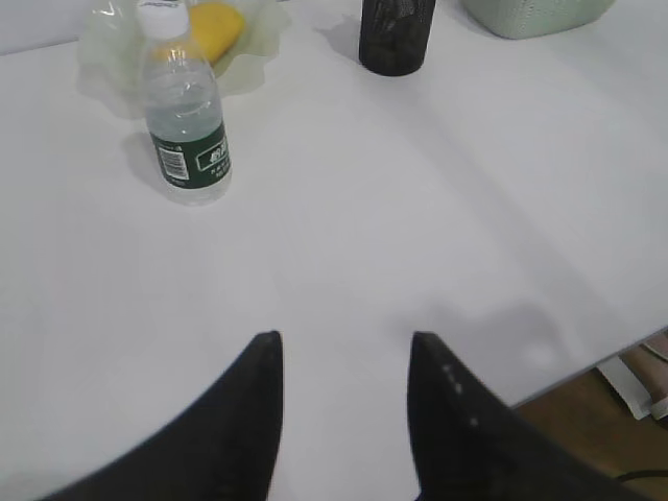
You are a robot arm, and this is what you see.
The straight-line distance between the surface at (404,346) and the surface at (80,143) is 36 cm.
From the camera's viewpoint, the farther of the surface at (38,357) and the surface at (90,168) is the surface at (90,168).
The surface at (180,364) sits 36 cm from the camera.
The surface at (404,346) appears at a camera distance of 38 cm.
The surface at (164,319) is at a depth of 38 cm.
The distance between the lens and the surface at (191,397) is 35 cm.
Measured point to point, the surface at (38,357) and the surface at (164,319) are 9 cm apart.
